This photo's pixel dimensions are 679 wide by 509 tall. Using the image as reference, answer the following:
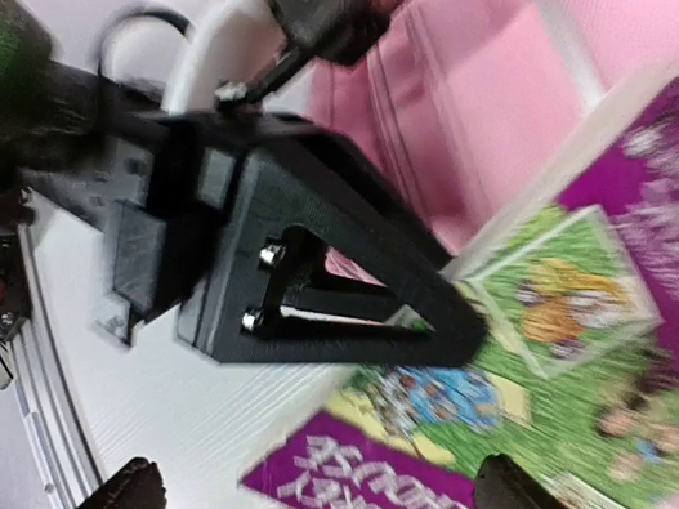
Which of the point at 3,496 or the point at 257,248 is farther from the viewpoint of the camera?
the point at 3,496

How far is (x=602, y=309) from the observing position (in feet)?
0.33

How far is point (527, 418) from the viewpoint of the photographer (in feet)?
0.40

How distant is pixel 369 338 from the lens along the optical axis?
123mm

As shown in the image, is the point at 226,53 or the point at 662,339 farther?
the point at 226,53

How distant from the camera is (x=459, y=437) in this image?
0.14 m

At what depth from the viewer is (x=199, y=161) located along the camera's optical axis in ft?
0.35

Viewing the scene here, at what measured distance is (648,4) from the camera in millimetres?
133

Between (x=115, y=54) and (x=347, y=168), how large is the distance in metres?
0.46

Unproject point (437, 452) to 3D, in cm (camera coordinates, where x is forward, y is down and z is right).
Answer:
(14.1, 6.9, 3.4)

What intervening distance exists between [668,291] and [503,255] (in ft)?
0.15

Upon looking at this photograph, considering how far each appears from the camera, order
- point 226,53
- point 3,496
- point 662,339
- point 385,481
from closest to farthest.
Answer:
point 662,339 < point 226,53 < point 385,481 < point 3,496

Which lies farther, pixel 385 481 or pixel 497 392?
pixel 385 481

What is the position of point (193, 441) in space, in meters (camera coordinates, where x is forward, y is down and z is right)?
(0.300, 0.140, -0.108)

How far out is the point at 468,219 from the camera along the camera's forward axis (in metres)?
0.16

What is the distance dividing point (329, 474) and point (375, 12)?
158mm

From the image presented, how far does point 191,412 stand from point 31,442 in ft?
0.80

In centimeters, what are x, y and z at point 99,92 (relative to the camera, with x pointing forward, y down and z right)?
(13.5, -5.8, -8.5)

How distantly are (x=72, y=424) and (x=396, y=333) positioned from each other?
38.6 centimetres

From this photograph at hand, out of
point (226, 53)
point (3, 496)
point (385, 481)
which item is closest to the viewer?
point (226, 53)

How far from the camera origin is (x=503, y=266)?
112mm

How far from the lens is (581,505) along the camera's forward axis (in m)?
0.12

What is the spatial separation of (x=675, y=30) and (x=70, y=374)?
20.43 inches
